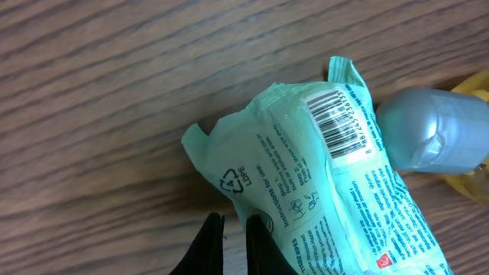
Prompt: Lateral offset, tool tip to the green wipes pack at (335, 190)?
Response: Right by 1.3 inches

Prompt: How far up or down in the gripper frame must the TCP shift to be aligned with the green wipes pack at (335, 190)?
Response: Up by 0.8 inches

